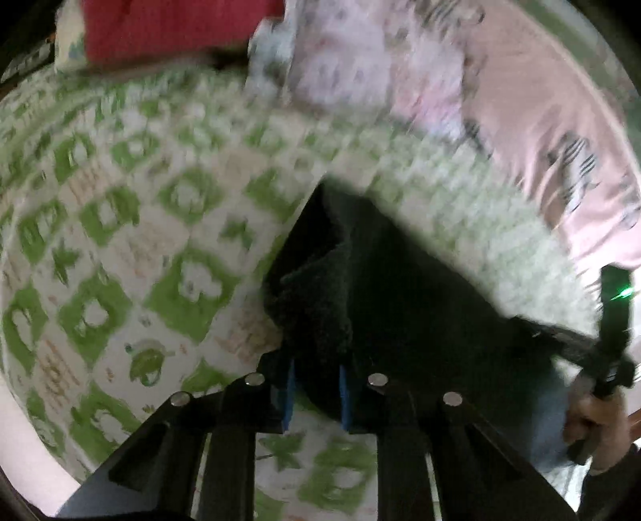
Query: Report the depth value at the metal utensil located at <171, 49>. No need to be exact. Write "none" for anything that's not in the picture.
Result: none
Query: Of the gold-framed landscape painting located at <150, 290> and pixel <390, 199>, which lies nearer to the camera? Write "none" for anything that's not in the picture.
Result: none
Query: Which of these is closer to the viewer: pixel <397, 269> or pixel <232, 376>?
Result: pixel <232, 376>
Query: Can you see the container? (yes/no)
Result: no
Query: Does this frame include the green-and-white checked bedspread? (yes/no)
Result: yes
